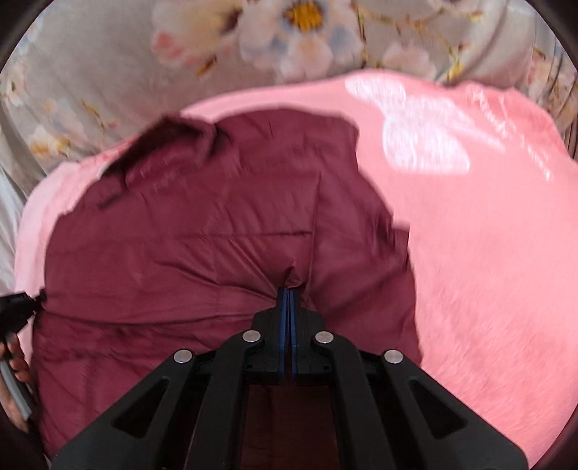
What is the depth separation between the spot at [266, 364] and the spot at [370, 304], the farther of the two? Answer: 4.3 centimeters
Which one is closer up, the spot at [129, 170] or the spot at [319, 372]? Answer: The spot at [319, 372]
Which is the more distant of the spot at [389, 312] and the spot at [162, 110]? Answer: The spot at [162, 110]
In this photo, does the spot at [128, 364] lie less than 5 centimeters from the point the shot was taken from? Reply YES or NO. Answer: NO
Find the real distance, not the image one, between the spot at [162, 110] and the spot at [129, 170]. Answer: 15.9 centimeters
What's the distance between the spot at [370, 304] and the spot at [389, 312]? Answer: 1.2 centimeters
